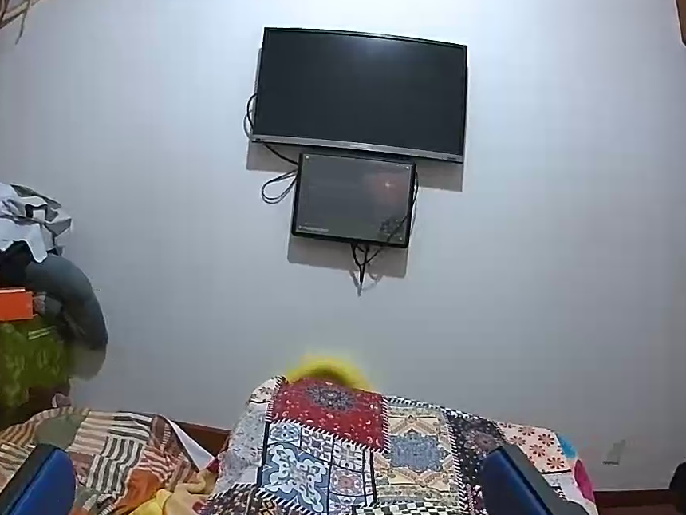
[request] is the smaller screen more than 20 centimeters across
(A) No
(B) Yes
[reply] B
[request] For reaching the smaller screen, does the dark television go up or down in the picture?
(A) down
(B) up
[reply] A
